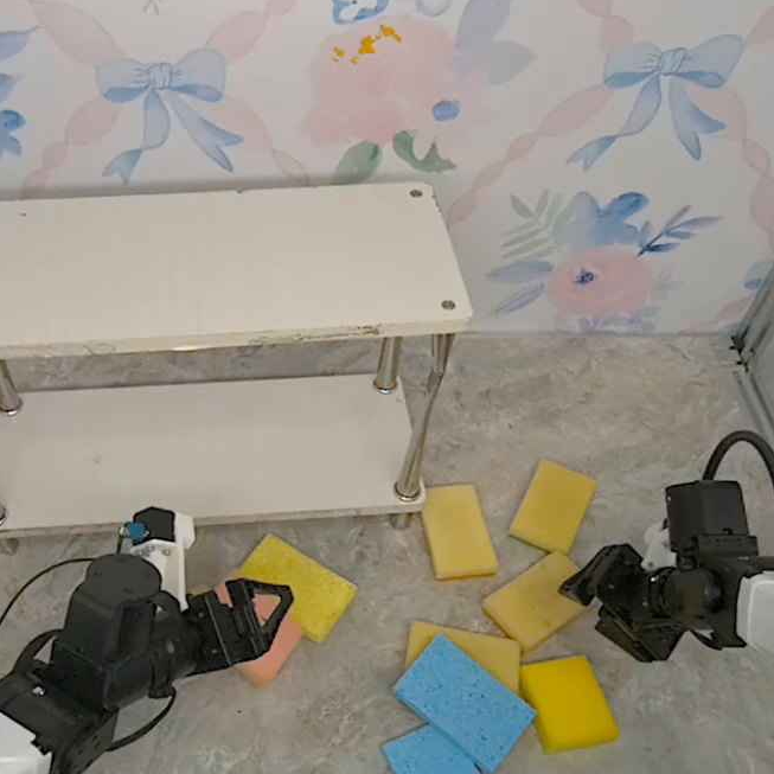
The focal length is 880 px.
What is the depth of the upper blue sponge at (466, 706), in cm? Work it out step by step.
Endpoints: (415, 663), (516, 748)
Real size ≈ 12.2 cm
Size in pixels = √((516 − 415)² + (748 − 663)²) = 132 px
Distance from the camera = focal length × real size / size in pixels = 880 × 12.2 / 132 = 81.3 cm
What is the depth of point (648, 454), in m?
1.12
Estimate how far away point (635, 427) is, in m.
1.14
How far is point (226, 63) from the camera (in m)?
0.97
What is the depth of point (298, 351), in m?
1.23
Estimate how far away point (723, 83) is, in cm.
98.3
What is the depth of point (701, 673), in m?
0.93
